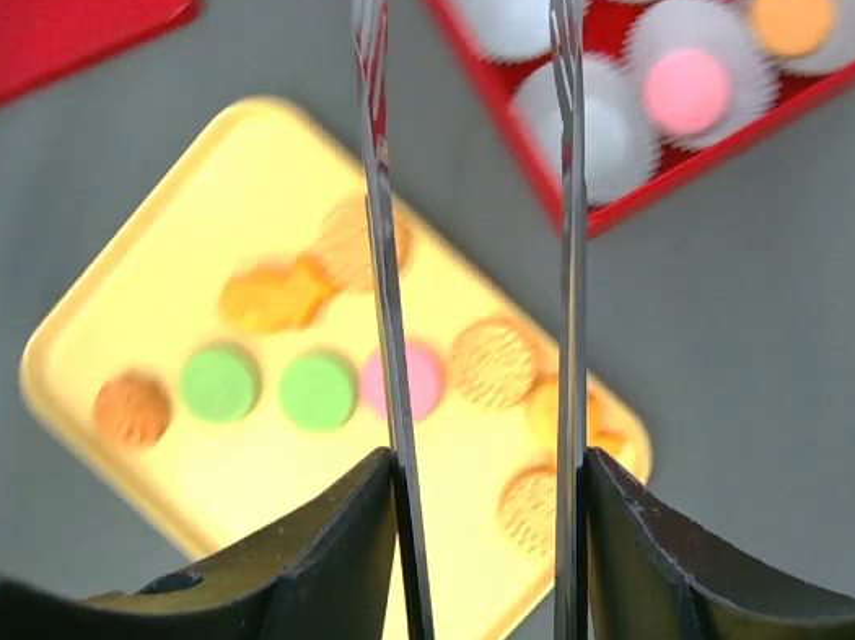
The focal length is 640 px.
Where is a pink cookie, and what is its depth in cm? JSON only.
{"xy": [688, 92], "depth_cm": 32.0}
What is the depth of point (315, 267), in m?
0.348
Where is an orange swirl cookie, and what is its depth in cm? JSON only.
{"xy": [339, 249], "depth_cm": 34.3}
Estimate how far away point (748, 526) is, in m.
0.352
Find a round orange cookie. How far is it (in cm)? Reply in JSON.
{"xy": [134, 407], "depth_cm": 35.0}
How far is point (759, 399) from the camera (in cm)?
34.9
